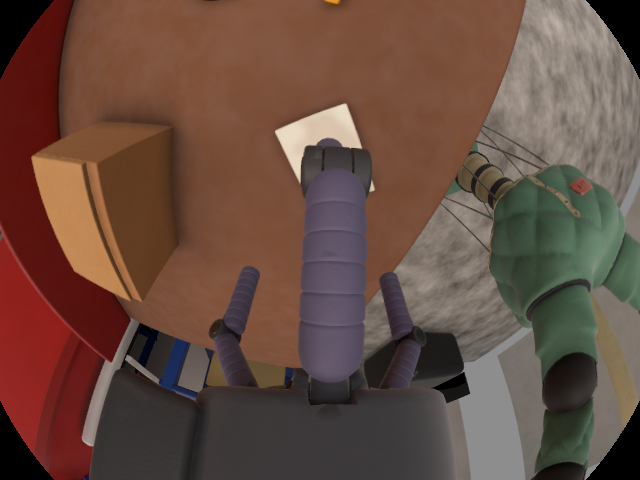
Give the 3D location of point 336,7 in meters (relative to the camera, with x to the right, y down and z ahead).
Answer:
(0.018, -0.255, 0.137)

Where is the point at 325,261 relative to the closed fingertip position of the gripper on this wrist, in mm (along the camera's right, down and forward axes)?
(0, 1, -91)

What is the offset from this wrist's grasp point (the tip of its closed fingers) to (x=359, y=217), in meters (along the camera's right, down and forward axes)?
(0.007, -0.007, -0.088)

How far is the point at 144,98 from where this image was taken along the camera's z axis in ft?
0.607

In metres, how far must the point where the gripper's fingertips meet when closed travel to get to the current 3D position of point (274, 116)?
0.184

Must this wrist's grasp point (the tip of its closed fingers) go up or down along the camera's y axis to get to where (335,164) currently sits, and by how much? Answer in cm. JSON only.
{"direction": "up", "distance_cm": 1.9}

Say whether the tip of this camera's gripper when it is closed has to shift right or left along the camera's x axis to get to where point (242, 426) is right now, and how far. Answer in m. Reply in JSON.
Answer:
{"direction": "left", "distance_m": 0.016}

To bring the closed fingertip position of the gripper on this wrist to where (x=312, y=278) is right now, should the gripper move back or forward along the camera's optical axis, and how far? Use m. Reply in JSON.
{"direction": "back", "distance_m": 0.091}

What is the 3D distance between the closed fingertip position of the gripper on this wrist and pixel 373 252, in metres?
0.240

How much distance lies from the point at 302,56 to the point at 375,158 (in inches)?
6.10

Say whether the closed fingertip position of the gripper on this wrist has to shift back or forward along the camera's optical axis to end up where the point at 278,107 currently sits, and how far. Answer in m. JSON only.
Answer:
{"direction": "forward", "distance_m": 0.086}

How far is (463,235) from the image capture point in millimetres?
1415

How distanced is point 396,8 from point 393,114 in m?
0.142

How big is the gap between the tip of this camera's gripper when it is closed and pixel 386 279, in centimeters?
5.1

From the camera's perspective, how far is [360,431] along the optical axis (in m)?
0.026

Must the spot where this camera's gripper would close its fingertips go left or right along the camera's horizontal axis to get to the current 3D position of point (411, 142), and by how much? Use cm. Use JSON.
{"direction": "right", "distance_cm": 11.5}

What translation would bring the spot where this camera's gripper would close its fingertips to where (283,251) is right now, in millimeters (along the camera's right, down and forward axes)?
(-62, 16, 224)

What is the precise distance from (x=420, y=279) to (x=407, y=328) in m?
1.829

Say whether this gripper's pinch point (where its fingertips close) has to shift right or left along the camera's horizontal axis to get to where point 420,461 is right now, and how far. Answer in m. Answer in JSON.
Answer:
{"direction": "right", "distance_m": 0.018}

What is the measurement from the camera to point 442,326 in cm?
231.2
